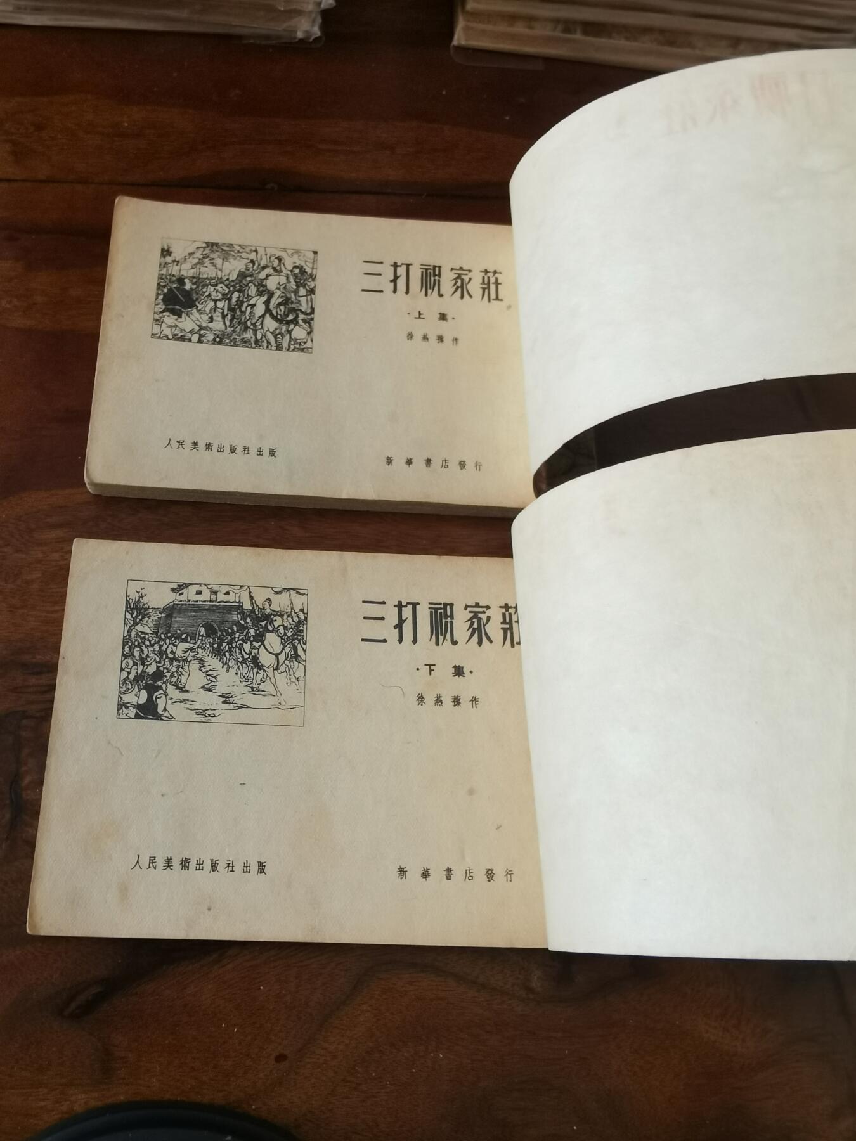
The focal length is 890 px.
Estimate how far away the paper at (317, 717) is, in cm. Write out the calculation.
Endpoints: (48, 742), (528, 742)
True size ≈ 13.0 cm
Size in the image = 528 - 48 = 480 px
Distance = focal length × true size / size in the image = 890 × 13.0 / 480 = 24.1 cm
